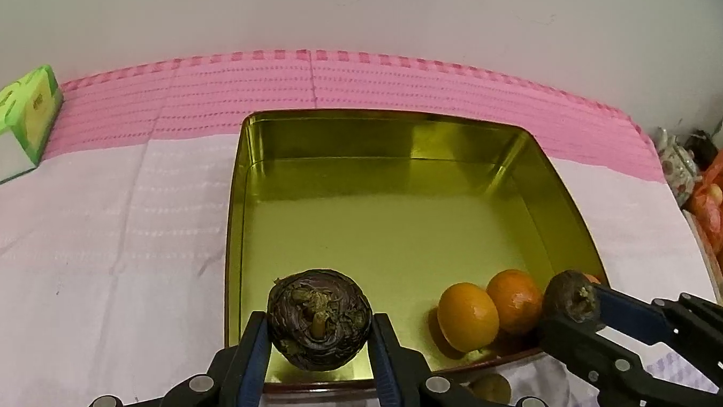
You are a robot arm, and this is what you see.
- I need the width of the green-brown fruit @ (320, 316).
[1] 7.7 cm [2] 16.2 cm [3] 3.7 cm
- 3
